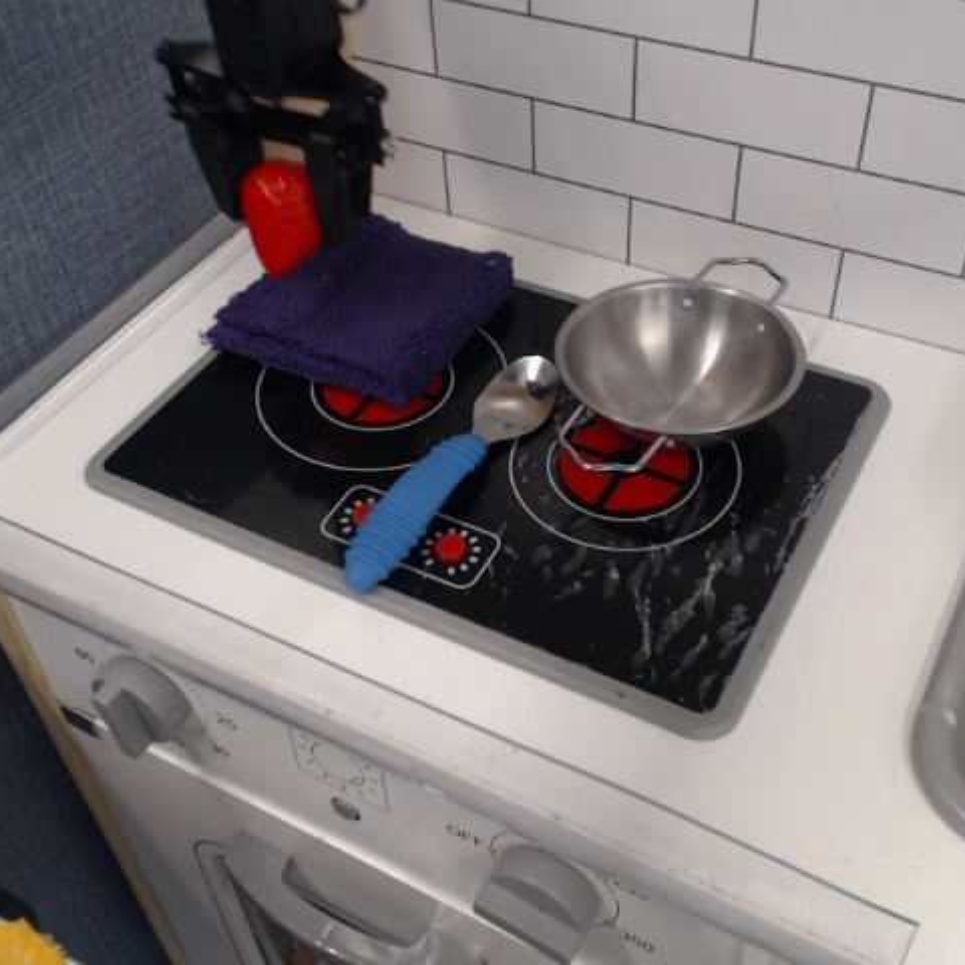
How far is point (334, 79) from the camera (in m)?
0.46
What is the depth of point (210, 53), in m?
0.48
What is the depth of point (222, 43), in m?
0.45
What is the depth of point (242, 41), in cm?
44.8
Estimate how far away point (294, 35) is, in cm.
45.4
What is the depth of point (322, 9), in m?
0.47
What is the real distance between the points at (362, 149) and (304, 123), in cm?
2.8
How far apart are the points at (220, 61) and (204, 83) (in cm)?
2.8
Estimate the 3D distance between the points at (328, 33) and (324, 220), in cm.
7.1
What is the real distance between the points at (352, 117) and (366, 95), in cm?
1.7
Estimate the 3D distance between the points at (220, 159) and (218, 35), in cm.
5.5
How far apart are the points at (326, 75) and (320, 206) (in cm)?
4.9
